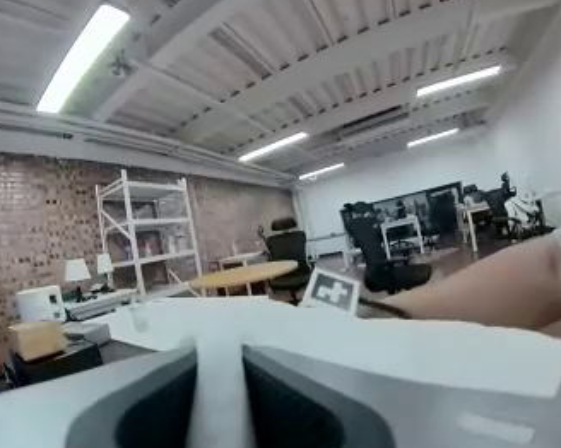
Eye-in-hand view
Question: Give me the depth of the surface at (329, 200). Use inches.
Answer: The camera is 228.1 in from the surface at (329, 200).

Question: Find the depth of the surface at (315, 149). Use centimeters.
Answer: It's about 528.4 cm away.

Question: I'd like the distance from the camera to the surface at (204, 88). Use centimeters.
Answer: Roughly 285.2 cm.

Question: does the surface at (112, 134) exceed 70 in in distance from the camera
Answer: yes

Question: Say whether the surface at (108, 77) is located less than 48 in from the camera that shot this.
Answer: no

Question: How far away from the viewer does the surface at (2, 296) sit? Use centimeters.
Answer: 143.9 cm.

